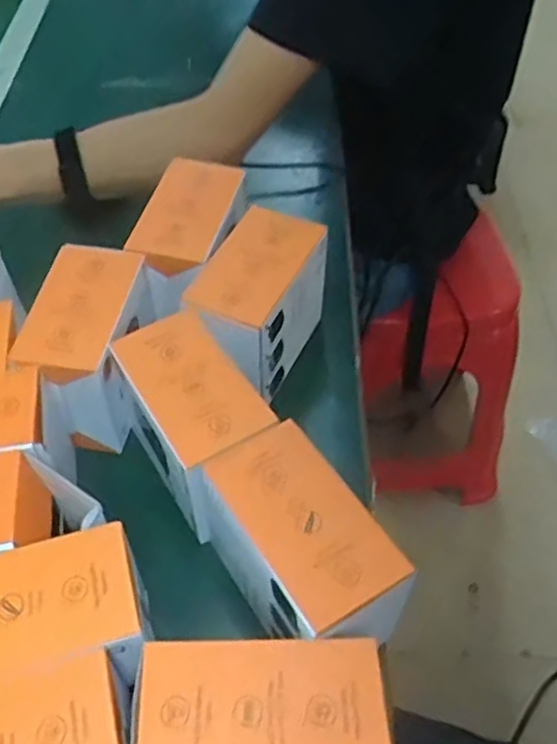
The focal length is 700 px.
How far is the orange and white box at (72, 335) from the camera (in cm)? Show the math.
Endpoints: (119, 249), (77, 443)
Physical size ≈ 14.4 cm
Size in the image = sqrt((119 - 77)^2 + (443 - 249)^2) = 198 px
Distance = focal length * physical size / size in the image = 700 * 14.4 / 198 = 50.9 cm
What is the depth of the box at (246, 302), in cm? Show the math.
Endpoints: (323, 225), (226, 352)
Physical size ≈ 11.8 cm
Size in the image = sqrt((323 - 226)^2 + (352 - 225)^2) = 160 px
Distance = focal length * physical size / size in the image = 700 * 11.8 / 160 = 51.6 cm
